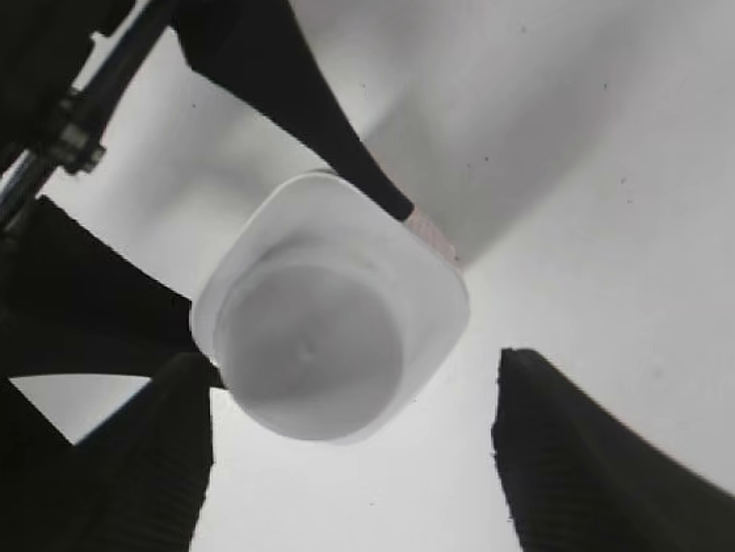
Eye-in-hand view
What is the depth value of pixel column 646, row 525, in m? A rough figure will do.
Roughly 0.07 meters
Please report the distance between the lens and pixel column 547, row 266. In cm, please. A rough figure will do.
Roughly 24 centimeters
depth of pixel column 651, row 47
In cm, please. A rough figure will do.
Roughly 22 centimeters
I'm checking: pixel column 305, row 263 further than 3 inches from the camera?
Yes
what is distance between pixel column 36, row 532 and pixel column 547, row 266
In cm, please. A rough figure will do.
Roughly 20 centimeters
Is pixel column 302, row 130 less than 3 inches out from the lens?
No
